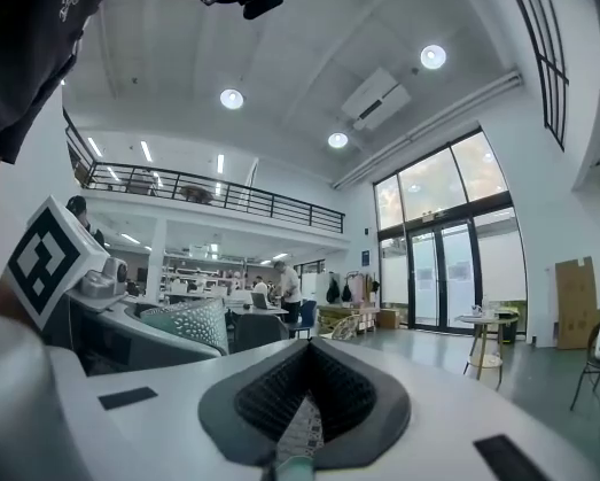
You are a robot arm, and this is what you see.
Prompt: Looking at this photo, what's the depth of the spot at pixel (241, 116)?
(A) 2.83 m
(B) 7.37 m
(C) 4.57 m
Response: C

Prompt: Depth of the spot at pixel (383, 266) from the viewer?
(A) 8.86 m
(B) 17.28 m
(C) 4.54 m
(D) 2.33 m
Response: C

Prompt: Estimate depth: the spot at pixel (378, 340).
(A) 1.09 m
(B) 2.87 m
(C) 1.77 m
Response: B

